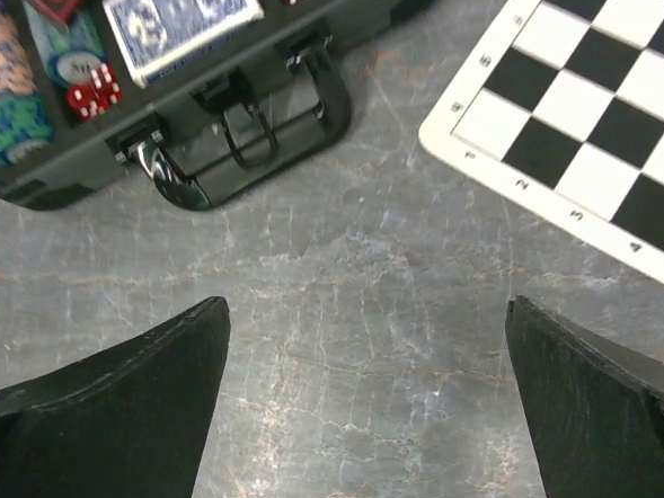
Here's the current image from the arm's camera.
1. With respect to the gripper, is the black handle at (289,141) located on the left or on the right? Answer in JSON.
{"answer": "left"}
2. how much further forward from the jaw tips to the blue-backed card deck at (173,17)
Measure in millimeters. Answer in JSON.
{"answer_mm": 220}
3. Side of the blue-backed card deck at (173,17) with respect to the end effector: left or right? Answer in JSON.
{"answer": "left"}
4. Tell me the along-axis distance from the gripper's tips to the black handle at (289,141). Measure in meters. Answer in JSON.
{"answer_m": 0.170}
